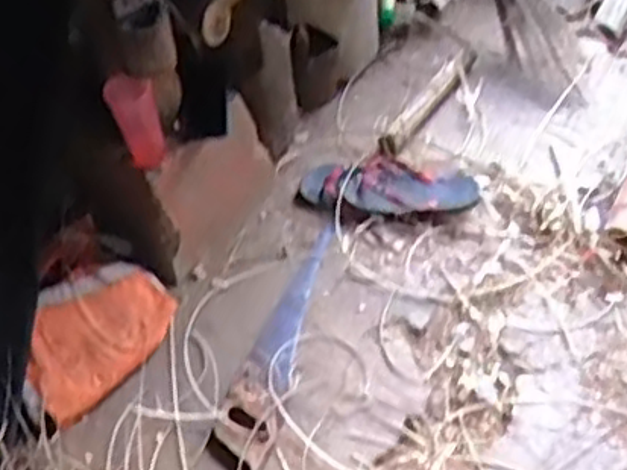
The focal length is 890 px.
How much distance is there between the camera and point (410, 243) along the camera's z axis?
1656 millimetres

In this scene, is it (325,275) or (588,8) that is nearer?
(325,275)

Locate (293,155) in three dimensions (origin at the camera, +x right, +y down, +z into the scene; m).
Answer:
(-0.037, -0.150, 1.766)

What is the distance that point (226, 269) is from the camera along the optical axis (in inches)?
64.62

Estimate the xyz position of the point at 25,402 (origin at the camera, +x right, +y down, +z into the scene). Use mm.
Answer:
(-479, 279, 1464)

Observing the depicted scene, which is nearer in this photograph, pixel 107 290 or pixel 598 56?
pixel 107 290

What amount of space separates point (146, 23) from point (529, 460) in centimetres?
89.8

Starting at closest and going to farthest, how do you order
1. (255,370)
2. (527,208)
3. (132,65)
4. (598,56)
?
(132,65) < (255,370) < (527,208) < (598,56)

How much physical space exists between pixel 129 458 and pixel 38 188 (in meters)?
0.490

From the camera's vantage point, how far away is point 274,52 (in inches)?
64.53

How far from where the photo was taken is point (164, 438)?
1.454 meters

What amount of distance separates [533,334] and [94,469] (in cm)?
79.4

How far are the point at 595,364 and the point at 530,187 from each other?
0.374 m

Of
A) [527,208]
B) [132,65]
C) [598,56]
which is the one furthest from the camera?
[598,56]

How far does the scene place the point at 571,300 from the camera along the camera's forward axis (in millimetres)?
1608

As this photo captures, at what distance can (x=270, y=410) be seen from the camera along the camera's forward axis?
1.466 metres

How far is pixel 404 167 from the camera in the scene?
1715 mm

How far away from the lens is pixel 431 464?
56.93 inches

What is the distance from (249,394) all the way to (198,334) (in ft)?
0.523

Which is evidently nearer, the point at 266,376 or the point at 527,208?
the point at 266,376

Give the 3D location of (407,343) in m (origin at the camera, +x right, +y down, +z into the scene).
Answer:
(0.169, 0.195, 1.576)

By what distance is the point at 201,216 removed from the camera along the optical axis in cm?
160.7

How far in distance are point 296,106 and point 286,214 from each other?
20.9cm
